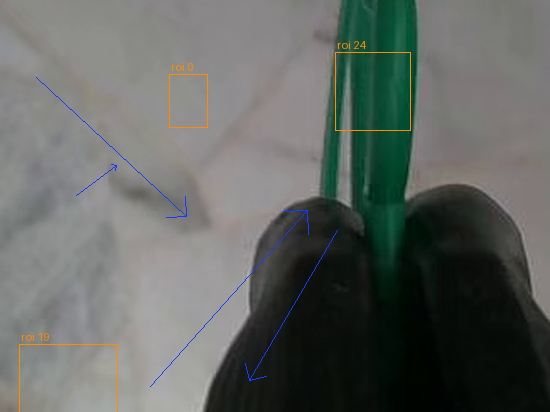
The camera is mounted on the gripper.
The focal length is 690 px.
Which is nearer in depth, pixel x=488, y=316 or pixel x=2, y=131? Pixel x=488, y=316
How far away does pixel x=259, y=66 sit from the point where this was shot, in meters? Roughly 0.691 m
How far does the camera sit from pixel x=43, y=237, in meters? Roughly 0.727 m
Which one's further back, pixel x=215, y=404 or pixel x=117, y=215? Pixel x=117, y=215
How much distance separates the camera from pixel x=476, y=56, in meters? Roughly 0.645 m
